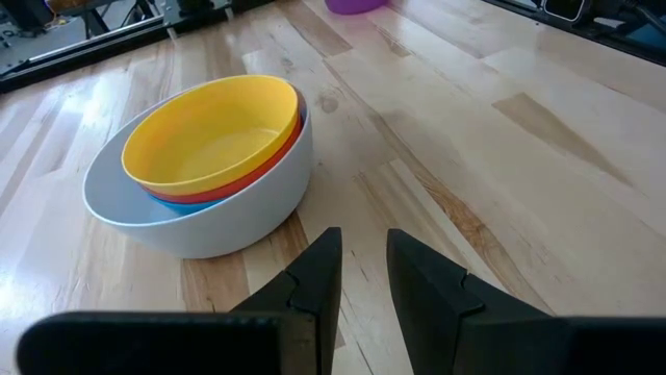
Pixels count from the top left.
Centering the tool tip on the yellow bowl at x=208, y=135 calls for a sideways translation of 120 mm to the left.
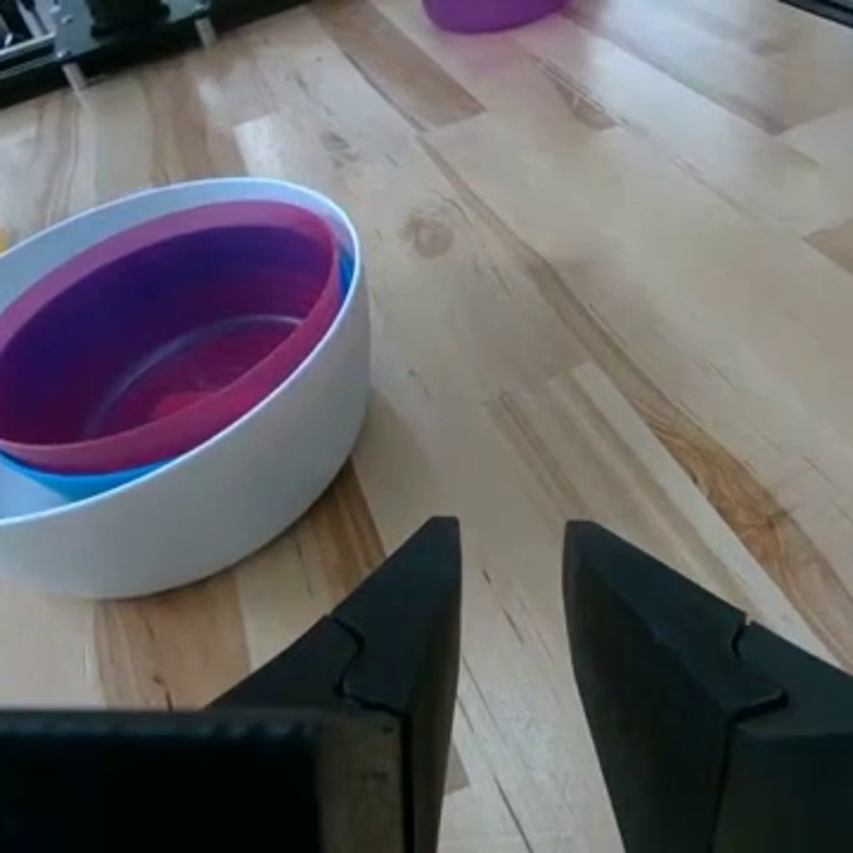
Centering the tool tip on the pink bowl at x=157, y=332 calls for a sideways translation of 120 mm to the left.
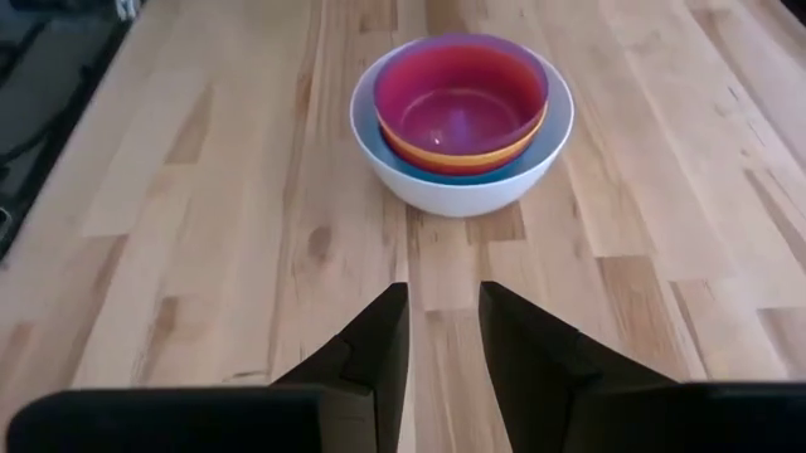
Centering the tool tip on the bowls at x=460, y=120 calls for a sideways translation of 34 mm to the right.
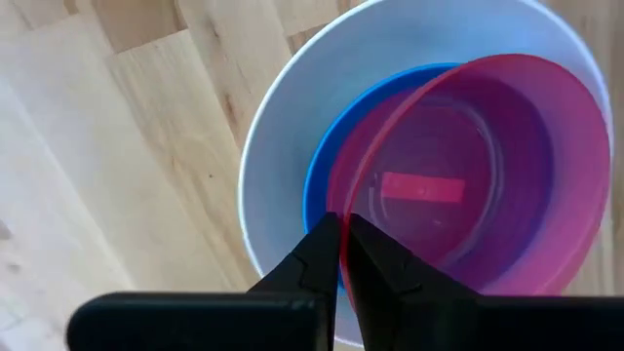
Centering the tool tip on the blue bowl at x=327, y=167 calls for a sideways translation of 5 mm to the left.
